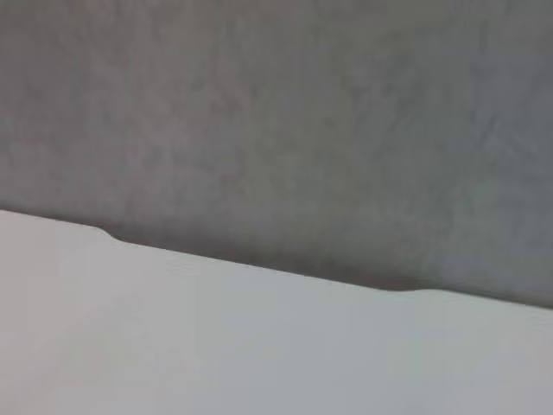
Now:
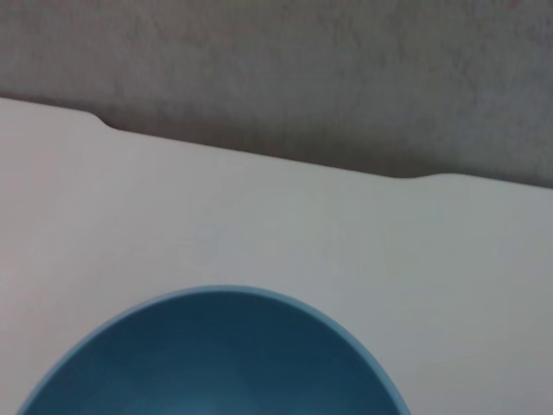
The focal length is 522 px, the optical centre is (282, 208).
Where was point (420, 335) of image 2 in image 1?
out of view
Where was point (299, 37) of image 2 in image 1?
[299, 164]
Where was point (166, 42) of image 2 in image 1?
[180, 166]
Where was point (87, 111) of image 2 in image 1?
[94, 226]
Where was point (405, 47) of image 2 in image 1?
[390, 174]
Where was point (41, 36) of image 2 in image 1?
[63, 158]
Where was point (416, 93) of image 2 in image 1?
[400, 215]
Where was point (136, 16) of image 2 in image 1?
[156, 144]
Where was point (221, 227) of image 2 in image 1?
[223, 325]
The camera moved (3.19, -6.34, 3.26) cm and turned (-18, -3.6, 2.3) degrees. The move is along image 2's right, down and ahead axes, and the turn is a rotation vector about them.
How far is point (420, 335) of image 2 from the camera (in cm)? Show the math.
In image 1: out of view, so can't triangulate
Estimated depth: about 36.8 cm
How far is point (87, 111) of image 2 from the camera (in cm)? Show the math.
In image 1: (94, 226)
Lens distortion: small
Corrected for the turn = (94, 226) rotated by (18, 3.6, -2.3) degrees = (122, 67)
Disparity in y = 67 - 111 = -44 px
Pixels from centre = 67 - 208 = -141 px
Depth = (focal length * move down - pixels from centre * move ahead) / disparity = (522 * (-6.34) - (-141) * 3.26) / (-44) = (-3309.48 - (-459.66)) / (-44) = -2849.82 / (-44) = 64.8 cm
